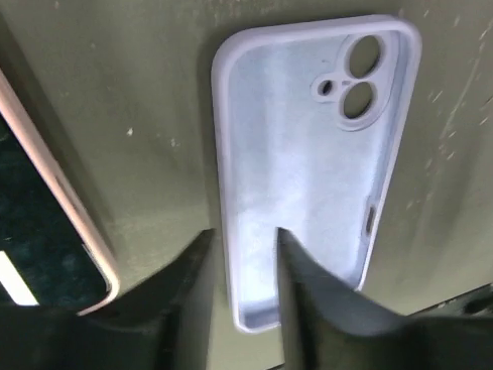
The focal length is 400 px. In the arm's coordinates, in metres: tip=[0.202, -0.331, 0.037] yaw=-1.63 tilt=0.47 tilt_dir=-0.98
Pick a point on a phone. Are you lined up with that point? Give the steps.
Phone: at (7, 235)
Where the gripper would land: (225, 207)
Error right in the image ≈ -0.078 m
Error up in the image ≈ 0.016 m, ignoring height (the point only appears below the landing spot because of the viewpoint)
Image right, in the arm's axes = (cos(yaw), sin(yaw)) = (cos(-1.63), sin(-1.63)) = (-0.059, -0.998)
Image up, in the arm's axes = (-sin(yaw), cos(yaw)) = (0.998, -0.059)
Move = error right × image right + error up × image up = -0.078 × (-0.059, -0.998) + 0.016 × (0.998, -0.059) = (0.021, 0.077) m
Target = tip + move = (0.202, -0.331) + (0.021, 0.077) = (0.223, -0.254) m
Length of the move = √(0.021² + 0.077²) = 0.080 m
Lined up (within 0.02 m)? 0.080 ≥ 0.02, so no
